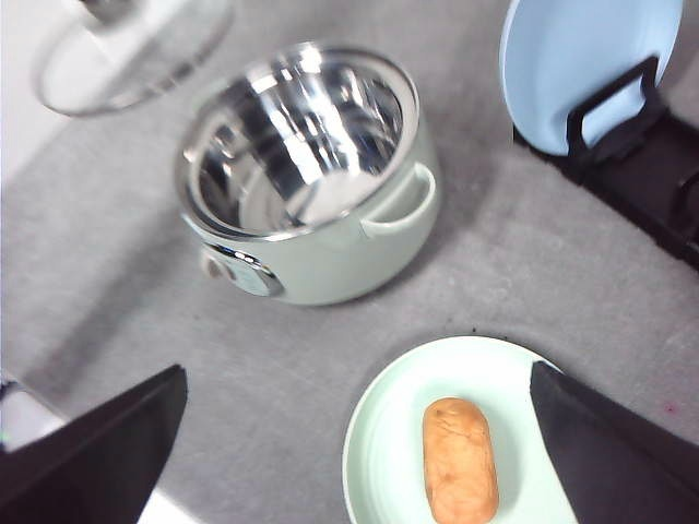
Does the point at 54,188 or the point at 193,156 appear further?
the point at 54,188

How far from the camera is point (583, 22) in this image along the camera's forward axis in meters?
0.46

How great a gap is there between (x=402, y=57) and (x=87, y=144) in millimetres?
505

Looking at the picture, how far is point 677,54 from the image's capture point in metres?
0.55

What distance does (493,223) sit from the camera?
1.659 ft

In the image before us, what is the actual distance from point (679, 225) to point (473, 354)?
207 mm

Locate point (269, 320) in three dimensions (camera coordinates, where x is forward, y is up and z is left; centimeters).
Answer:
(51.7, -6.3, 9.4)

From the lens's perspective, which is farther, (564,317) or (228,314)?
(228,314)

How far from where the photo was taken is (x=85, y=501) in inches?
3.04

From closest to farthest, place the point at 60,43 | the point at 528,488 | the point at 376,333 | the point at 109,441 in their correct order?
the point at 109,441, the point at 528,488, the point at 376,333, the point at 60,43

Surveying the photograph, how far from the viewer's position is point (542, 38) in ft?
1.48

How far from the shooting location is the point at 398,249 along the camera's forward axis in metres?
0.44

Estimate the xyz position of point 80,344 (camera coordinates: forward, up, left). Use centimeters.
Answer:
(57.0, -9.6, 32.0)

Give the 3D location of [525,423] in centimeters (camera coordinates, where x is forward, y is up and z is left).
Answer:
(39.3, -12.9, -13.2)

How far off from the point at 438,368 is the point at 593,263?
0.17 meters

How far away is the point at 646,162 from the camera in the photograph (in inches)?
19.12

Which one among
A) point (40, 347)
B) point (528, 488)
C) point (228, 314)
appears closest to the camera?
point (528, 488)

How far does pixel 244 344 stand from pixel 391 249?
19.1 cm

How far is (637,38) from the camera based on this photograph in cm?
48.3

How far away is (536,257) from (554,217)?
1.91 inches

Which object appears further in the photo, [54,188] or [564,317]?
[54,188]

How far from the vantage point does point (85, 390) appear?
0.53m

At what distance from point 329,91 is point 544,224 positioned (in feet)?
0.84
